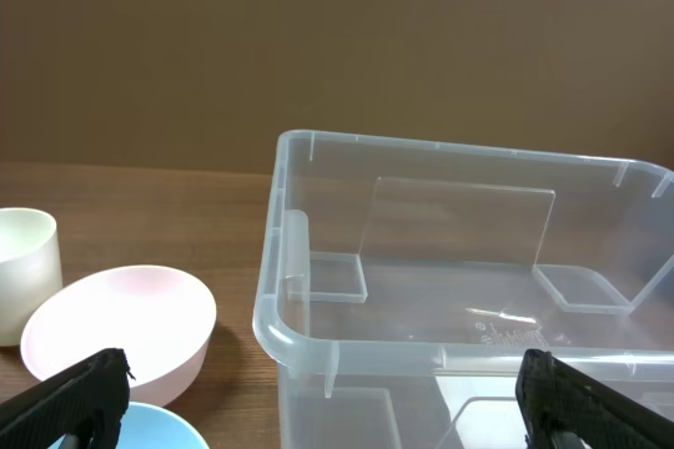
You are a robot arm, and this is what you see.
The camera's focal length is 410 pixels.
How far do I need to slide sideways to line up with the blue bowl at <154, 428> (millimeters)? Relative to the jaws, the side-to-side position of the blue bowl at <154, 428> is 90 mm to the left.
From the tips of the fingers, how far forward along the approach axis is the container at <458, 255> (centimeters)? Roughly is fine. The approach depth from the fingertips to the container at <458, 255> is about 32 cm.
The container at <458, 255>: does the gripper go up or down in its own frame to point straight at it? To aim directly at the container at <458, 255>, the end effector must shift, in its own frame, down.
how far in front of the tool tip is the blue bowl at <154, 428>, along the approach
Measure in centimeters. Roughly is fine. The blue bowl at <154, 428> lies ahead of the gripper tips, along the gripper axis, by 7 cm.
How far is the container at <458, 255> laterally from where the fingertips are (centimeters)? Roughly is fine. Compared with the fingertips, the container at <458, 255> sits off to the side by 15 cm to the right.
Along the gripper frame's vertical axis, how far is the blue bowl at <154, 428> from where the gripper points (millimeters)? The gripper's vertical error to the blue bowl at <154, 428>, expressed in its own frame, is 120 mm down.
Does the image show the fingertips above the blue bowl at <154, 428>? Yes.
